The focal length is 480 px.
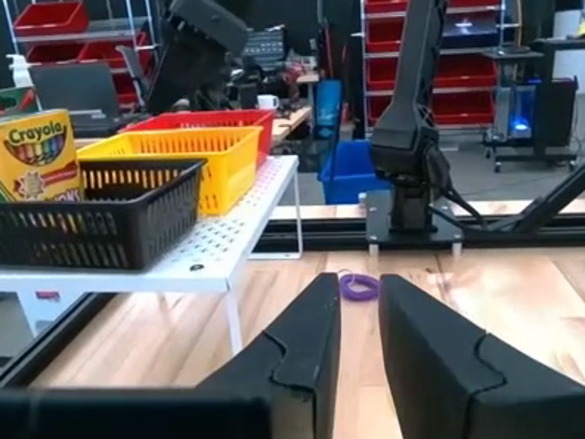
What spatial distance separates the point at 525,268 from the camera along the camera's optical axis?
0.560 metres

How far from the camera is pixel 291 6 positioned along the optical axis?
4124 mm

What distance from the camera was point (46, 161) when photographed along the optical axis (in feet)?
1.155

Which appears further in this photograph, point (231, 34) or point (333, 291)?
point (231, 34)

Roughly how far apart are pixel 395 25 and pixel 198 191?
4093mm

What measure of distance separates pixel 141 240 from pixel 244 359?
25.1 cm

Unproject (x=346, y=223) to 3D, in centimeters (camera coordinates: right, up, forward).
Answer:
(7.8, -0.6, 68.1)

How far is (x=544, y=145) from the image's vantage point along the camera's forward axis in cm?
343.7

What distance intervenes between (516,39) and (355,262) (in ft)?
12.760

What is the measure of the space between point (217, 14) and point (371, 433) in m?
0.322

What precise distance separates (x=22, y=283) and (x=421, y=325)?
321 mm

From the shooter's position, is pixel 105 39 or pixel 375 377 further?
pixel 105 39

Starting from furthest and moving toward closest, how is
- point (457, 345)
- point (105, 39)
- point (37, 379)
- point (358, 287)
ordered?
1. point (105, 39)
2. point (358, 287)
3. point (37, 379)
4. point (457, 345)

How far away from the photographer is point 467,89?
3776mm

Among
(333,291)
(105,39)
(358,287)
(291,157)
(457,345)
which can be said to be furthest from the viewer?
(105,39)

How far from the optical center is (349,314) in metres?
0.501

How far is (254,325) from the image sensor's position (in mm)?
497

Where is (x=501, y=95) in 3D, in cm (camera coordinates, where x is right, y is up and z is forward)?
(163.1, 96.6, 362.1)

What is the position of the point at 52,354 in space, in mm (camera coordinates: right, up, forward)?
(-230, -129, 471)

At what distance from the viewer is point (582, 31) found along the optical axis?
134.44 inches

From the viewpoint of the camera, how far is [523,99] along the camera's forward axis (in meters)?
3.524

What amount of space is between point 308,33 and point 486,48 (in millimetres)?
1500

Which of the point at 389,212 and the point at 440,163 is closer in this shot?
the point at 440,163
